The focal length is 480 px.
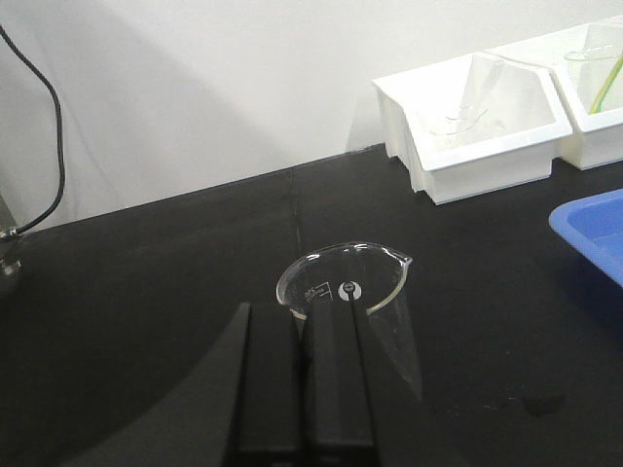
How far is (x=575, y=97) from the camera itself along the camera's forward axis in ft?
1.652

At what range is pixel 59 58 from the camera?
28.10 inches

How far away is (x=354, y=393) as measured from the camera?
8.1cm

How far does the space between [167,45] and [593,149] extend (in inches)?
22.64

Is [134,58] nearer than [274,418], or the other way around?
[274,418]

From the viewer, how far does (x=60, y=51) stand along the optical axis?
71.0 cm

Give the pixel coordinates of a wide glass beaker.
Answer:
(376, 293)

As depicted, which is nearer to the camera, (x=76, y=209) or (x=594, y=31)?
(x=594, y=31)

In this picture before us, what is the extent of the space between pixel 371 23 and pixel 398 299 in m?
0.568

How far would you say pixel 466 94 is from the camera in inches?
26.92

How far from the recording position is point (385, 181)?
637 millimetres

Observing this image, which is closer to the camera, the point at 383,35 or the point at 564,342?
the point at 564,342

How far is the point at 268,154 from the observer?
2.586 feet

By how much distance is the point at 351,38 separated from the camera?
72.3cm

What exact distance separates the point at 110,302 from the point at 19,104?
401 millimetres

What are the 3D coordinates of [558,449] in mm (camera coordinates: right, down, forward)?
(137, 127, 265)

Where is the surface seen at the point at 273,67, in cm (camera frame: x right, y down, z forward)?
(-4.8, -22.5, 73.4)

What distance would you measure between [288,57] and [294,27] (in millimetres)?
43
